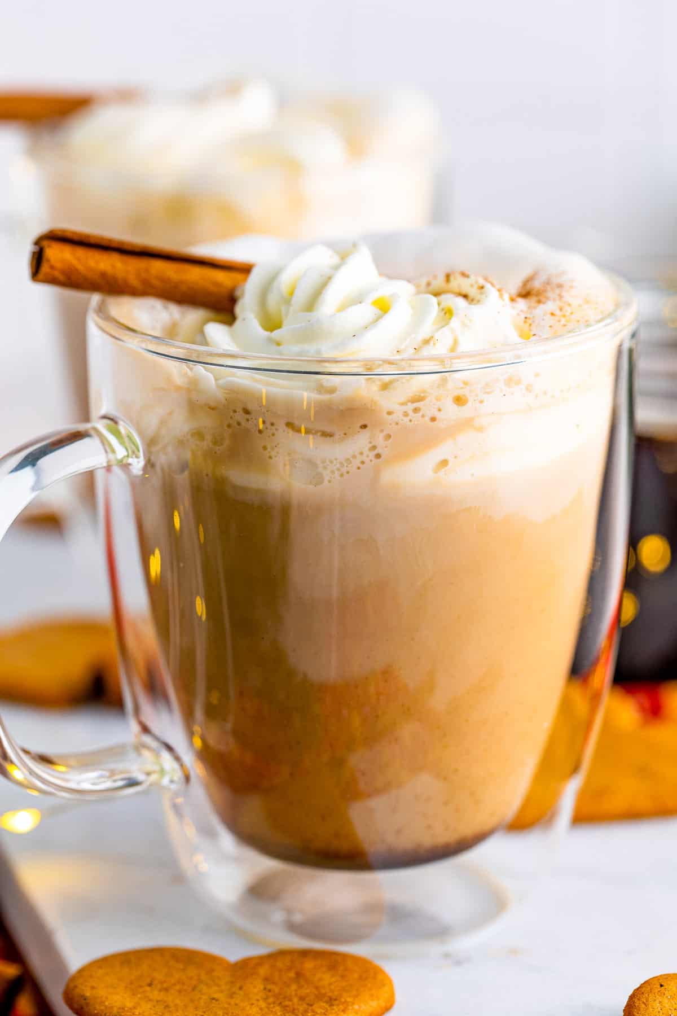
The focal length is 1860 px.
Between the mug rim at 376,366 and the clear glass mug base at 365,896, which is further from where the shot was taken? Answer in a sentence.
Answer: When the clear glass mug base at 365,896 and the mug rim at 376,366 are compared by camera distance, the farther is the clear glass mug base.
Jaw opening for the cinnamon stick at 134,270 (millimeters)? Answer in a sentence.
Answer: The estimated width of the cinnamon stick at 134,270 is 8 mm.
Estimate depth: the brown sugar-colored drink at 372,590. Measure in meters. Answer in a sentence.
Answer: In camera coordinates, the brown sugar-colored drink at 372,590 has a depth of 0.288 m.
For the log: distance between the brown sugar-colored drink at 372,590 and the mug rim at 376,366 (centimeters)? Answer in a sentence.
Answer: A string stretched from the brown sugar-colored drink at 372,590 to the mug rim at 376,366 would measure 3.7 cm.
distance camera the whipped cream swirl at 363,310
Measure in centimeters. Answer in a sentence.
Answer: The distance from the camera to the whipped cream swirl at 363,310 is 28.2 cm.
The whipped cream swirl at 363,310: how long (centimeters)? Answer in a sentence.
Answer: The length of the whipped cream swirl at 363,310 is about 4.8 cm.
